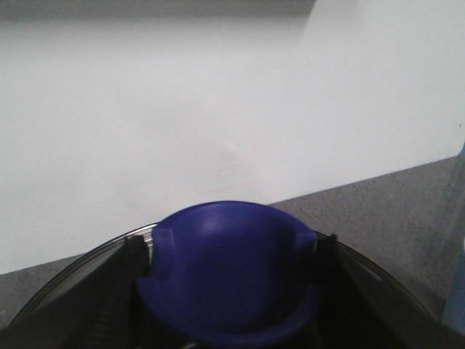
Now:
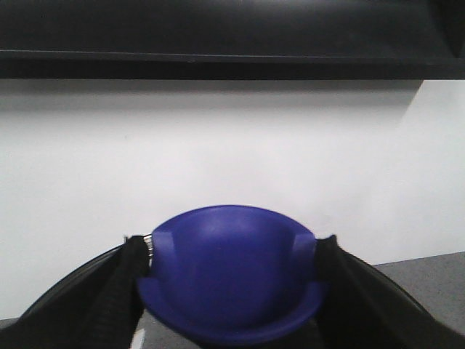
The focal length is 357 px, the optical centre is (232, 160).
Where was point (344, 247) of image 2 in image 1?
[252, 184]
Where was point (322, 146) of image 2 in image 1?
[216, 70]
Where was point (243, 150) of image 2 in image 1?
[117, 78]
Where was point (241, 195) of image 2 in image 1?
[124, 135]
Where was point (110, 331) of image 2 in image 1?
on the gripper
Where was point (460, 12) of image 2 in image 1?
out of view
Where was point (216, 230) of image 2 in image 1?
moved
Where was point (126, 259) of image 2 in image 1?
on the gripper
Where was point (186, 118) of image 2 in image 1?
[25, 34]
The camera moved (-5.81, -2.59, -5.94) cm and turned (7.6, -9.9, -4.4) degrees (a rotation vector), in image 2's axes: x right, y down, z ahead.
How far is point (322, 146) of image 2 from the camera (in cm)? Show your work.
In image 1: (216, 70)
Lens distortion: small
Without the rotation = (216, 70) rotated by (-7.6, 9.9, 4.4) degrees = (283, 120)
Shift in x = 283 - 322 = -39 px
Pixels from centre = 283 - 232 = 51 px
Depth = (focal length * move right - pixels from centre * move ahead) / shift = (357 * (-5.81) - 51 * (-5.94)) / (-39) = (-2074.17 - (-302.94)) / (-39) = -1771.23 / (-39) = 45.4 cm
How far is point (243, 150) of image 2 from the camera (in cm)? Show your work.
In image 1: (117, 78)
Lens distortion: small
Without the rotation = (117, 78) rotated by (-7.6, 9.9, 4.4) degrees = (188, 123)
Shift in x = 188 - 243 = -55 px
Pixels from centre = 188 - 232 = -44 px
Depth = (focal length * move right - pixels from centre * move ahead) / shift = (357 * (-5.81) - (-44) * (-5.94)) / (-55) = (-2074.17 - 261.36) / (-55) = -2335.53 / (-55) = 42.5 cm
